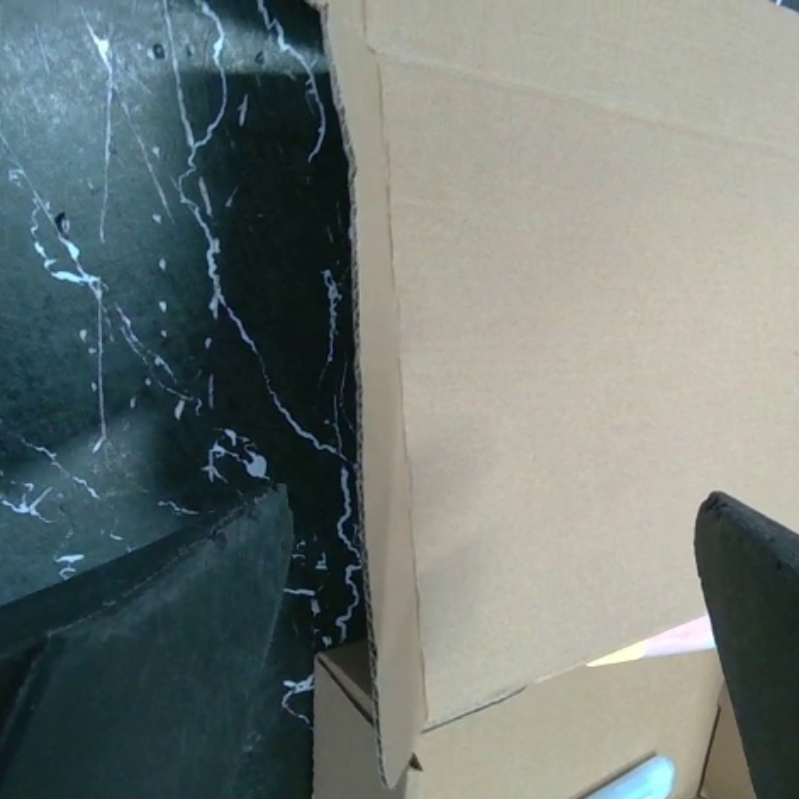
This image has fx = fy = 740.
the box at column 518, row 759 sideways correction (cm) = right by 0.9
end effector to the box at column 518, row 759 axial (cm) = 0.8
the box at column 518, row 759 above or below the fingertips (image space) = below
